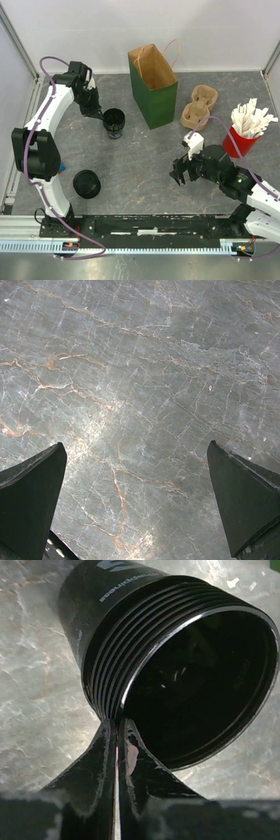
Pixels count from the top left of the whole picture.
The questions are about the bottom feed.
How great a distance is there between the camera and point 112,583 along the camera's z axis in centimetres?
18.2

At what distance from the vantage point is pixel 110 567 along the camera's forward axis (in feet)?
0.681

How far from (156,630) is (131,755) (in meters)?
0.058

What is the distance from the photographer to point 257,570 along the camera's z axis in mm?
298

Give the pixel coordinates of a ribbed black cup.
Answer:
[163, 670]

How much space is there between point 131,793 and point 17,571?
0.195 meters

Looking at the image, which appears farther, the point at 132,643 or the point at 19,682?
the point at 19,682

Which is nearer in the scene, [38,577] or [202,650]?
[202,650]

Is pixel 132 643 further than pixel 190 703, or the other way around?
pixel 190 703

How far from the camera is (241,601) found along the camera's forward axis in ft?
0.498

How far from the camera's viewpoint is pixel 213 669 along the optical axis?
0.205m

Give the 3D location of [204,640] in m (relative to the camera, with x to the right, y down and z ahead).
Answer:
(0.035, -0.034, 0.201)

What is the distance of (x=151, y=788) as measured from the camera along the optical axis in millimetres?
78

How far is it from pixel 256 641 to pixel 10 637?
0.165 metres

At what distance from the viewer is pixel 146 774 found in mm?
87

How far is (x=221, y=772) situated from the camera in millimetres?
450

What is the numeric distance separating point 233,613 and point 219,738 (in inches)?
2.56

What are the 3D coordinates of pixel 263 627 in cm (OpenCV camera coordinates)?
(5.6, -3.3, 16.3)
